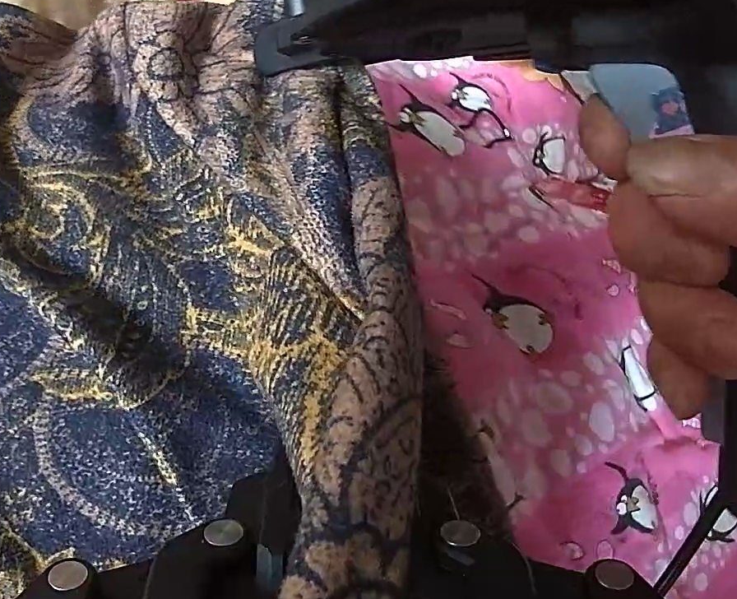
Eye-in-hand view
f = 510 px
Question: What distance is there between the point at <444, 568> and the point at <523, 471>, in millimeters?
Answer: 157 mm

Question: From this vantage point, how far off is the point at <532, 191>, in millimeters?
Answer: 332 mm

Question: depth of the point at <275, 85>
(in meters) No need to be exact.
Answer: 0.14 m

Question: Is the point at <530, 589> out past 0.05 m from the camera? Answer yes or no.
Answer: yes

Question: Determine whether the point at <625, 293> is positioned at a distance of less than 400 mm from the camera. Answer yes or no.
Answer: yes

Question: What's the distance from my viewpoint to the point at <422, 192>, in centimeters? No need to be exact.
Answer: 27 cm

